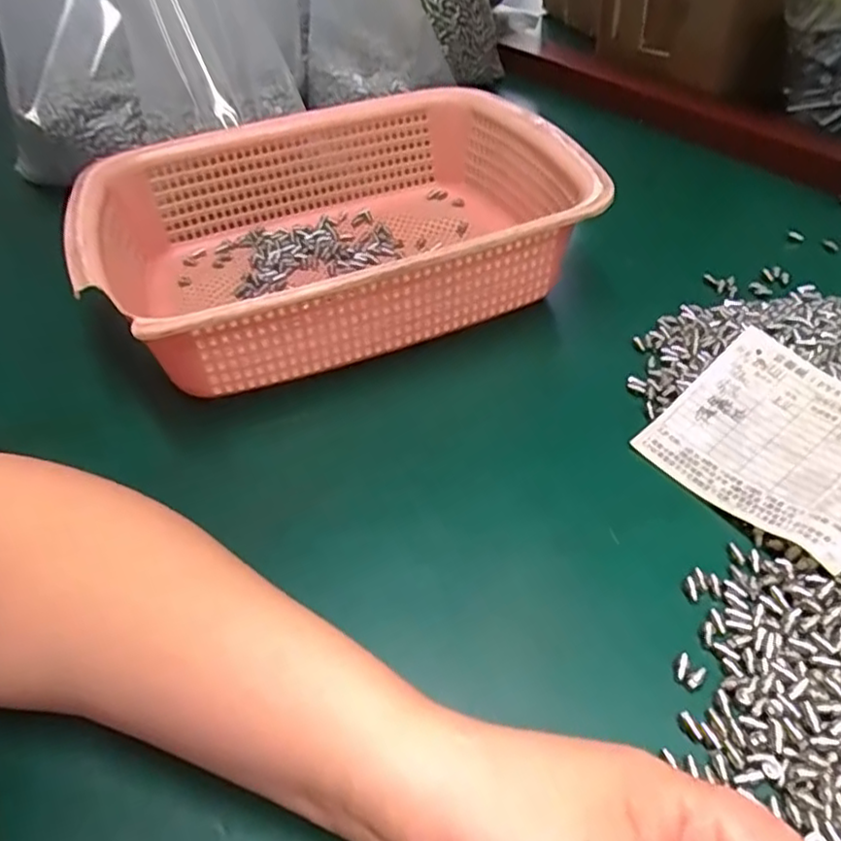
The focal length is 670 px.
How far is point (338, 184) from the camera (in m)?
0.394
